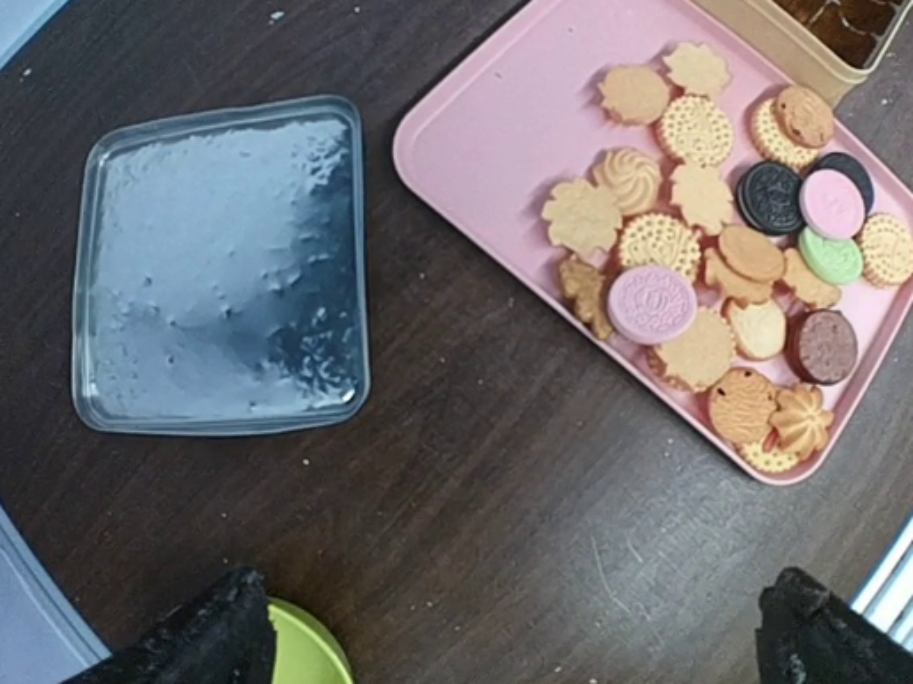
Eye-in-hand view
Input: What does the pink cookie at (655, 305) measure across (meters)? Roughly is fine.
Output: I'd put it at 0.05 meters.
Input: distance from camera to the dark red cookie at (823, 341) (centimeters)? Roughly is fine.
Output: That's 31 centimeters.
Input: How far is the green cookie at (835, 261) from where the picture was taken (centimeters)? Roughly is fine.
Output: 31 centimeters from the camera.
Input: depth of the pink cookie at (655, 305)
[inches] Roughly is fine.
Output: I'd estimate 11 inches.
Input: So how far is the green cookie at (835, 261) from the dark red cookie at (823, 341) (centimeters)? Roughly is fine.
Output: roughly 5 centimeters
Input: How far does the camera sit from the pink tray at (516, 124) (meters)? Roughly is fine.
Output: I'd say 0.33 meters.
